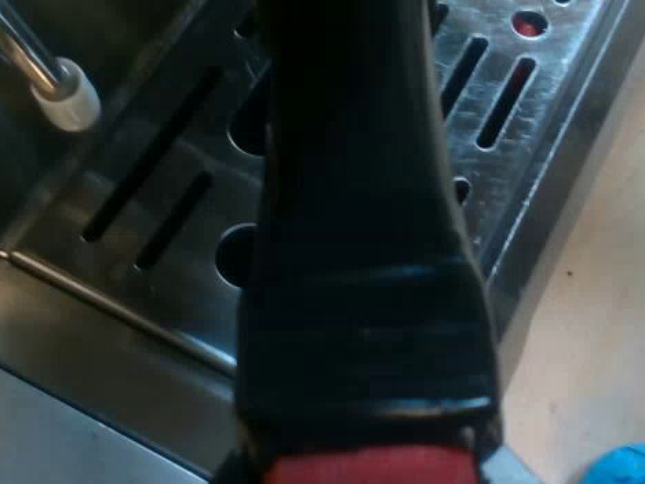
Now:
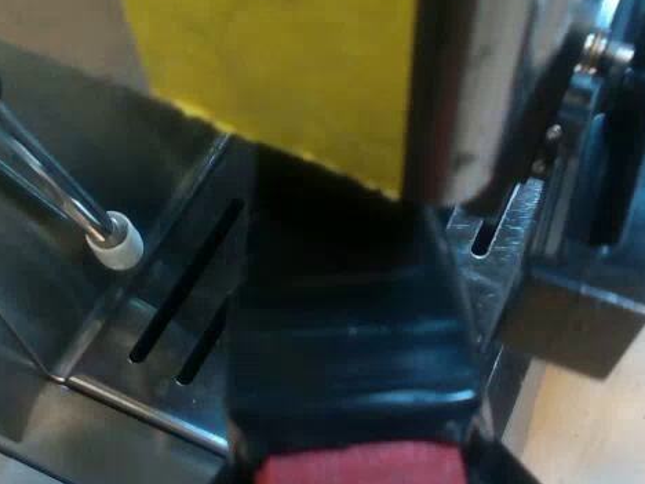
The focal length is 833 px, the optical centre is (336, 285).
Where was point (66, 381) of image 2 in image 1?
[9, 256]
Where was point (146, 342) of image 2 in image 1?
[102, 220]
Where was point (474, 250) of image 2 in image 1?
[480, 141]
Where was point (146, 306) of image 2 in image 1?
[104, 179]
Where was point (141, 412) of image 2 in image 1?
[93, 298]
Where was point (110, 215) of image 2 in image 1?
[60, 62]
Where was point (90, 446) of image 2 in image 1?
[33, 331]
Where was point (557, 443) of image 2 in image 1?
[552, 363]
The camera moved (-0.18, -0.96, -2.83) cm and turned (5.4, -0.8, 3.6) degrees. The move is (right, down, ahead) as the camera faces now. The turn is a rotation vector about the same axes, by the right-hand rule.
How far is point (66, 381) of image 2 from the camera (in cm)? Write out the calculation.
In image 1: (9, 256)
Lens distortion: small
With the camera's turn undone = (9, 256) rotated by (-5.4, 0.8, -3.6) degrees = (23, 355)
Parallax in x = 23 - 66 = -43 px
Pixels from centre = 23 - 336 = -313 px
Depth = (focal length * move right - pixels from centre * move ahead) / parallax = (833 * (-0.18) - (-313) * (-2.83)) / (-43) = (-149.94 - 885.79) / (-43) = -1035.73 / (-43) = 24.1 cm
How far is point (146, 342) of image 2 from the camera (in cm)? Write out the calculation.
In image 1: (102, 220)
Lens distortion: small
With the camera's turn undone = (102, 220) rotated by (-5.4, 0.8, -3.6) degrees = (114, 313)
Parallax in x = 114 - 146 = -32 px
Pixels from centre = 114 - 336 = -222 px
Depth = (focal length * move right - pixels from centre * move ahead) / parallax = (833 * (-0.18) - (-222) * (-2.83)) / (-32) = (-149.94 - 628.26) / (-32) = -778.2 / (-32) = 24.3 cm
